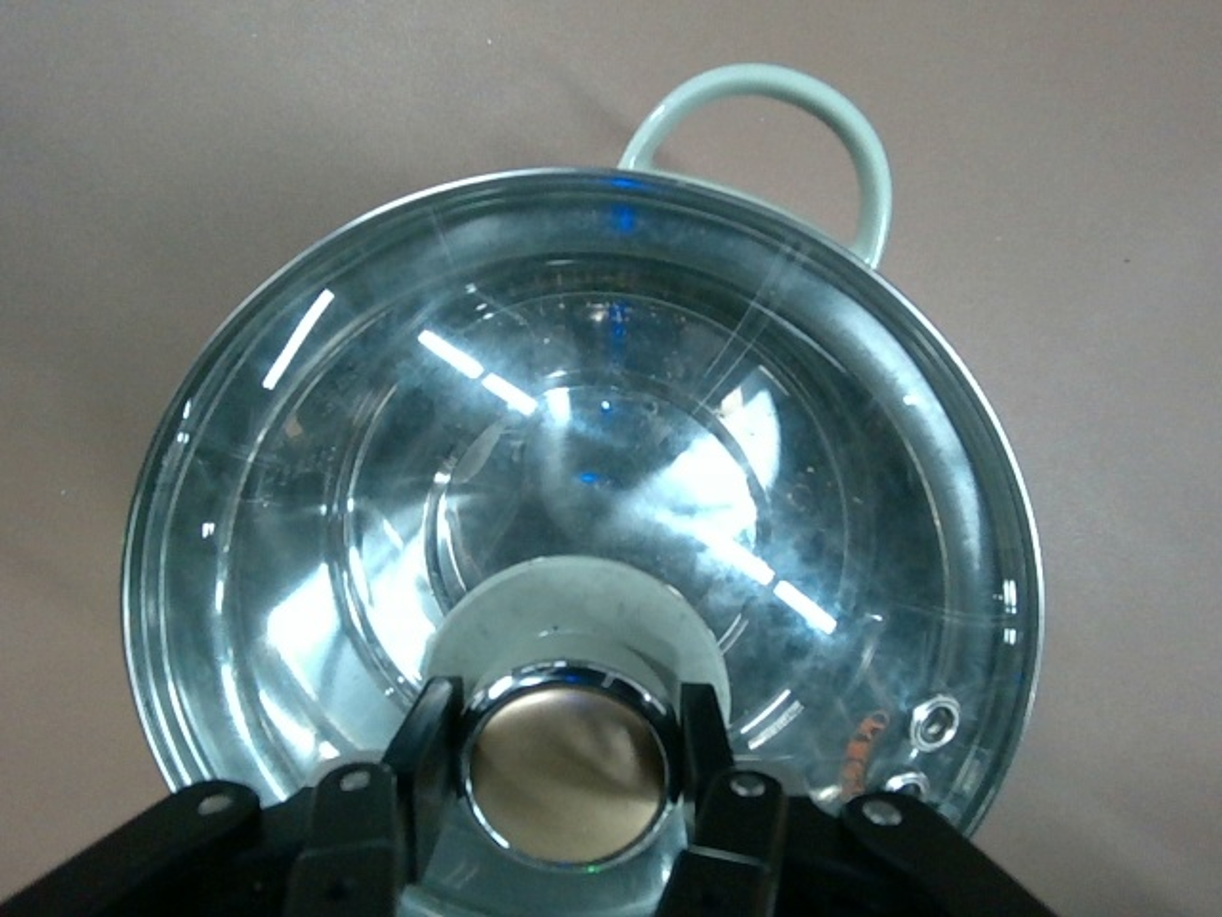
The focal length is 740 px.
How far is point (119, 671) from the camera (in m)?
0.340
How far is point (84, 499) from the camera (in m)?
0.325
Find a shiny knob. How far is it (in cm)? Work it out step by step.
Position in the image: (568, 761)
Edge pixels: (466, 775), (667, 775)
Apparent size = 667 − 466 = 201 px
Physical size ≈ 3.8 cm
Depth = focal length × physical size ÷ apparent size = 740 × 3.8 ÷ 201 = 14.0 cm
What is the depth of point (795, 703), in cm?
23.3
